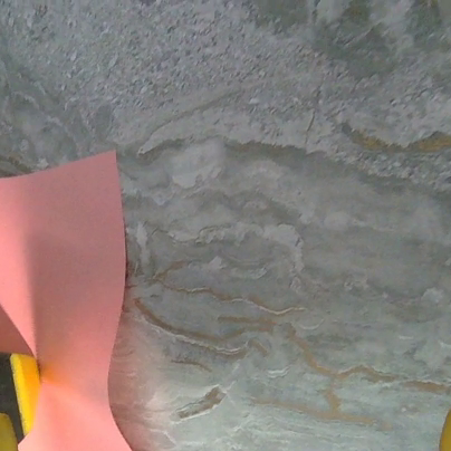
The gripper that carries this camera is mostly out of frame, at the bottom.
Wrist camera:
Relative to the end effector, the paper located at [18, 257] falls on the left.
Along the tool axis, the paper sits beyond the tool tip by 128 millimeters.
